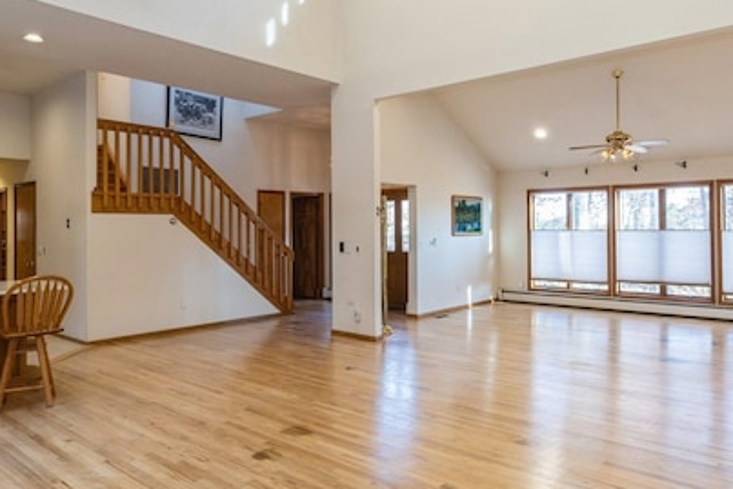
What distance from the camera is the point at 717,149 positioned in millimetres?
7931

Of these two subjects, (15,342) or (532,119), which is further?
(532,119)

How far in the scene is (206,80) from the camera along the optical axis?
6.65m

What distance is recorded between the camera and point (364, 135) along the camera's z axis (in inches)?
263

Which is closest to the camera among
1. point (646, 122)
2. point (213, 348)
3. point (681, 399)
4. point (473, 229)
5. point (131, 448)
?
point (131, 448)

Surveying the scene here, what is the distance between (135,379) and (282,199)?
5707 mm

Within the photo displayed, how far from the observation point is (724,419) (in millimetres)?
3781

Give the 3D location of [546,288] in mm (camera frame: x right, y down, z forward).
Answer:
(3405, 815, 10078)

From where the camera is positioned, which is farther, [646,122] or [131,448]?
[646,122]

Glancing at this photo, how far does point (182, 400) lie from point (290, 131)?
687 cm

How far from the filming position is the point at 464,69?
18.7 ft

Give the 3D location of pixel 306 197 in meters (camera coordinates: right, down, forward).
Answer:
(-1.22, -0.99, 11.20)

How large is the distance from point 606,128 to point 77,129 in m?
7.40

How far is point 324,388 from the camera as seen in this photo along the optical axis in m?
4.72

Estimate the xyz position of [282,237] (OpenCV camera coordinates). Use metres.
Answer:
(-1.57, -0.15, 10.32)

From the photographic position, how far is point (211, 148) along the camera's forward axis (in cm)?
920

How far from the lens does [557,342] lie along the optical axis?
6496mm

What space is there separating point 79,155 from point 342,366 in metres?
4.27

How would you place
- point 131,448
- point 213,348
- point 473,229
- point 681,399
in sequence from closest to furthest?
point 131,448
point 681,399
point 213,348
point 473,229

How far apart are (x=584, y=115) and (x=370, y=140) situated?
11.6ft

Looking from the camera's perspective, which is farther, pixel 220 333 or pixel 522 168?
pixel 522 168

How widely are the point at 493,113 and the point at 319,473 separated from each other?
692 cm

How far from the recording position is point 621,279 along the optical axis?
918cm
